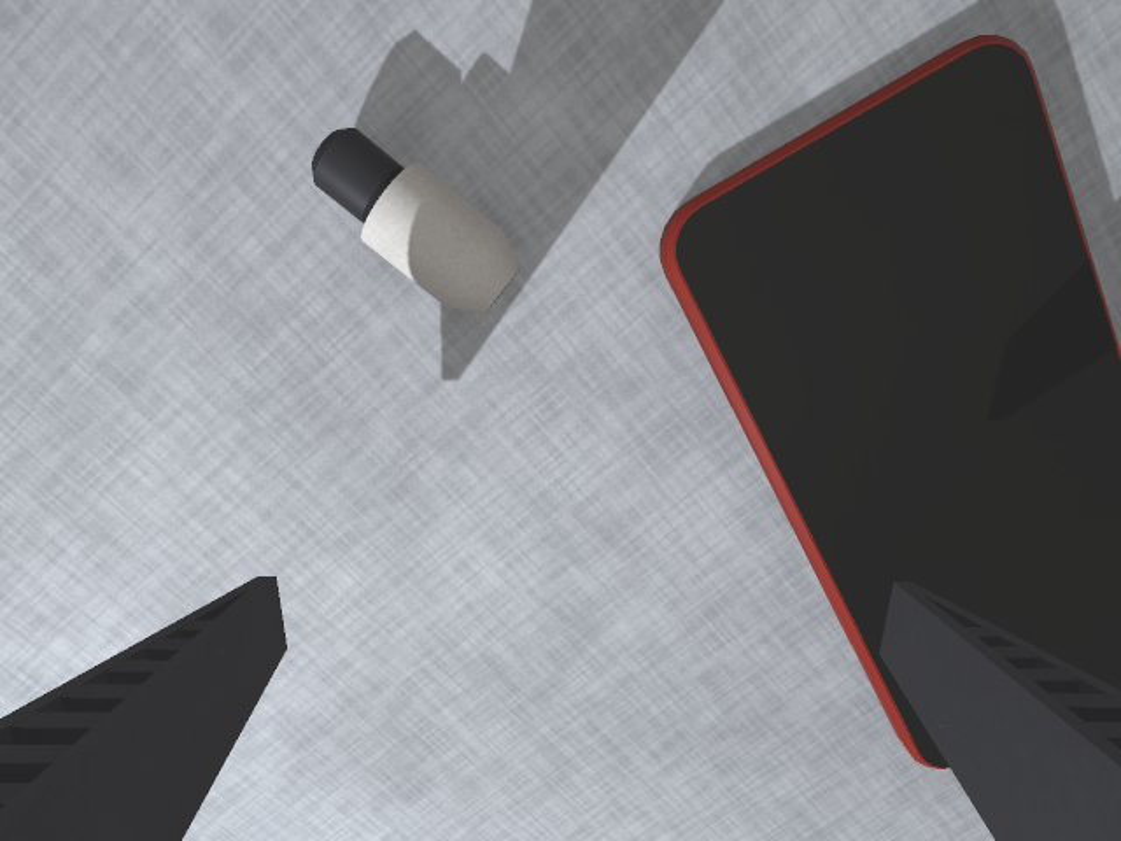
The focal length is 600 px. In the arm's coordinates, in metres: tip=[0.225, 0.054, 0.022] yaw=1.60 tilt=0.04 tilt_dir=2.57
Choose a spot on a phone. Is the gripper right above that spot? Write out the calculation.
Phone: at (923, 360)
Going straight down, the gripper lands at: (574, 527)
Gap right in the picture ≈ 0.070 m
Gap up in the picture ≈ 0.041 m
Picture right, in the arm's axes = (cos(yaw), sin(yaw)) = (cos(1.60), sin(1.60)) = (-0.029, 1.000)
Picture up, in the arm's axes = (-sin(yaw), cos(yaw)) = (-1.000, -0.029)
Move = gap right * picture right + gap up * picture up = 0.070 * (-0.029, 1.000) + 0.041 * (-1.000, -0.029) = (-0.043, 0.069) m
New position = tip + move = (0.225, 0.054) + (-0.043, 0.069) = (0.182, 0.123) m
Distance to move = sqrt((-0.043)^2 + 0.069^2) = 0.081 m
Lined up (within 0.02 m)? 0.081 >= 0.02, so no
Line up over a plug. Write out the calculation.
Plug: at (417, 221)
Going straight down, the gripper lands at: (574, 527)
Gap right in the picture ≈ -0.029 m
Gap up in the picture ≈ 0.066 m
Picture right, in the arm's axes = (cos(yaw), sin(yaw)) = (cos(1.60), sin(1.60)) = (-0.029, 1.000)
Picture up, in the arm's axes = (-sin(yaw), cos(yaw)) = (-1.000, -0.029)
Move = gap right * picture right + gap up * picture up = -0.029 * (-0.029, 1.000) + 0.066 * (-1.000, -0.029) = (-0.065, -0.031) m
New position = tip + move = (0.225, 0.054) + (-0.065, -0.031) = (0.160, 0.023) m
Distance to move = sqrt((-0.065)^2 + (-0.031)^2) = 0.072 m
Already lined up (within 0.02 m)? 0.072 >= 0.02, so no
